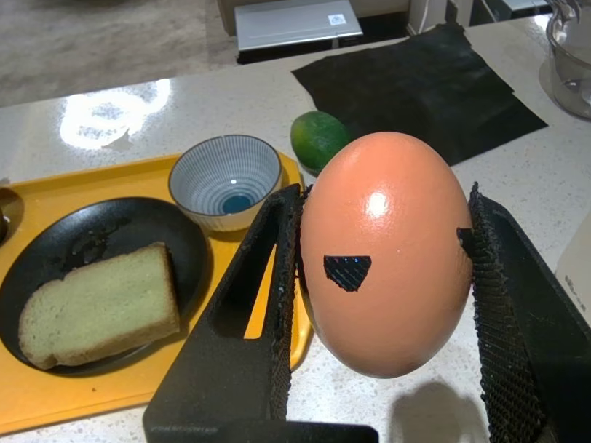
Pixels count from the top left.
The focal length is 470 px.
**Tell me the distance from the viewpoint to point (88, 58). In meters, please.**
2.362 meters

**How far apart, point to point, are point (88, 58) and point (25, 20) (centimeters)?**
65.3 centimeters

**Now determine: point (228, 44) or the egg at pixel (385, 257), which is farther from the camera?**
point (228, 44)

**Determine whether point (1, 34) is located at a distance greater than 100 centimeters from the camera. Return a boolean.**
true

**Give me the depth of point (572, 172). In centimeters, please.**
51.5 centimeters

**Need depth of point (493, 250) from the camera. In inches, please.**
3.7 inches

